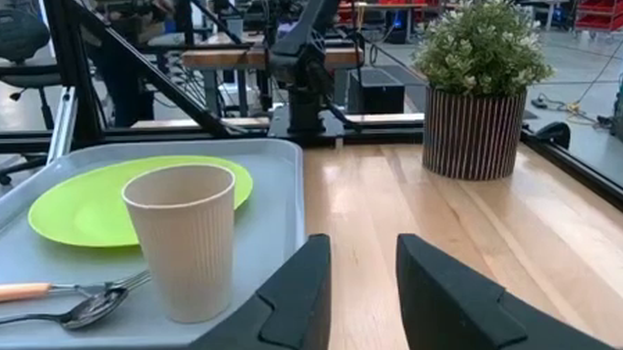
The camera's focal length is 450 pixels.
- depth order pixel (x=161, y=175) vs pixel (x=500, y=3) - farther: Pixel (x=500, y=3).
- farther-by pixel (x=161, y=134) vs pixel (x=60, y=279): 36.1cm.
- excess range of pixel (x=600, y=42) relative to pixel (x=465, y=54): 399.0cm.
